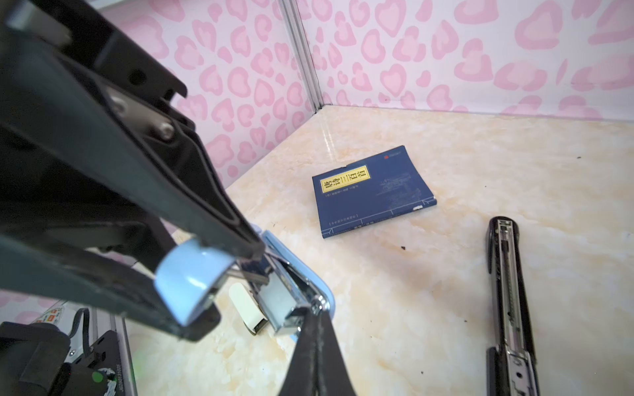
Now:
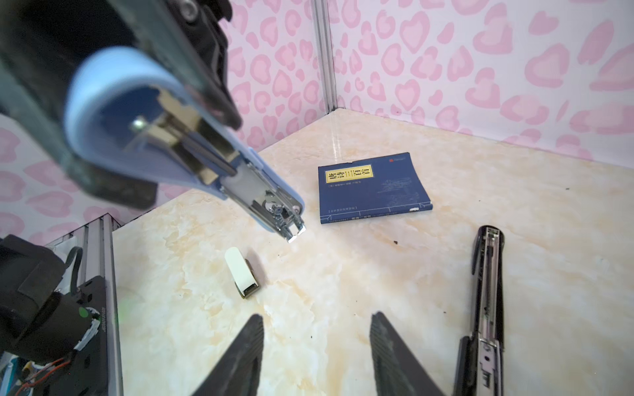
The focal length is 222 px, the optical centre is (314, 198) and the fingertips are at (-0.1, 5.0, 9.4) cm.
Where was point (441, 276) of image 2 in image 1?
[456, 280]
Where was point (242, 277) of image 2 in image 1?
[250, 314]
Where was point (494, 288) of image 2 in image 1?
[515, 287]
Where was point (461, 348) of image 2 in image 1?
[489, 362]
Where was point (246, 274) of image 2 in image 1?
[254, 310]
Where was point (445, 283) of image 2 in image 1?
[461, 288]
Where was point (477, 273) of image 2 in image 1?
[494, 272]
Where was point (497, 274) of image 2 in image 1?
[516, 271]
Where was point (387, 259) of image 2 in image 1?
[397, 269]
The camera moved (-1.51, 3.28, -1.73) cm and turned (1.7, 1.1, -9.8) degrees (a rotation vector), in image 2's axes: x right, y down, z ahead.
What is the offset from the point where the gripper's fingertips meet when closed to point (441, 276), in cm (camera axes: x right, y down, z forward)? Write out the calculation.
Same point in image 1: (456, 280)
Lens distortion: small
With the camera's turn undone = (456, 280) rotated by (-1.7, -1.1, 9.8) degrees = (435, 309)
Disparity in y = 309 - 276 = 33 px
Pixels from centre = 309 - 198 = 111 px
Depth = (focal length × move down - pixels from centre × move ahead) / disparity = (222 × 3.28 - 111 × (-1.73)) / 33 = (728.16 - (-192.03)) / 33 = 920.19 / 33 = 27.9 cm
Right of the camera ≈ 15.9 cm
Down from the camera ≈ 9.2 cm
From the fingertips = (right, down, depth) - fingertips = (15.9, 9.2, 27.9) - (-0.1, 5.0, 9.4) = (16.0, 4.2, 18.5) cm
Would closing now pinch that exact spot? no
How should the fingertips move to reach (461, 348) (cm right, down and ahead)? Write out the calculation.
Same point in image 1: (489, 362)
Lens distortion: small
With the camera's turn undone = (489, 362) rotated by (-1.7, -1.1, 9.8) degrees = (455, 398)
Disparity in y = 398 - 348 = 50 px
Pixels from centre = 398 - 198 = 200 px
Depth = (focal length × move down - pixels from centre × move ahead) / disparity = (222 × 3.28 - 200 × (-1.73)) / 50 = (728.16 - (-346)) / 50 = 1074.16 / 50 = 21.5 cm
Right of the camera ≈ 14.3 cm
Down from the camera ≈ 13.7 cm
From the fingertips = (right, down, depth) - fingertips = (14.3, 13.7, 21.5) - (-0.1, 5.0, 9.4) = (14.4, 8.7, 12.1) cm
Would closing now pinch that exact spot? no
